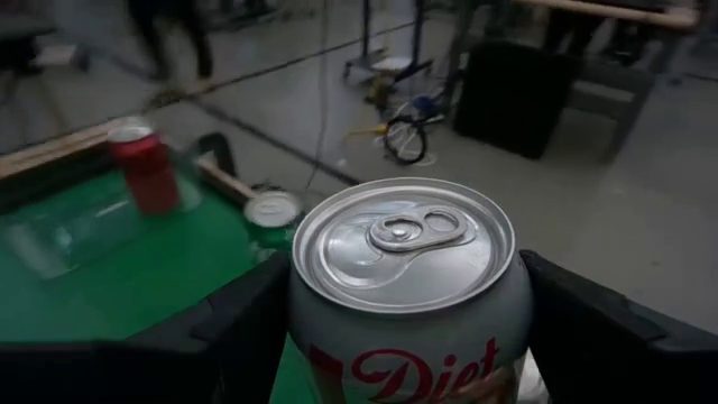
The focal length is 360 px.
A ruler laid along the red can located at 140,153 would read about 5.3 inches.
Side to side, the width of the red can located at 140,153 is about 2.5 inches.
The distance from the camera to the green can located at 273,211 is 14.7 inches.
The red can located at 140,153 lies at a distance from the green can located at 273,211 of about 9.3 inches.
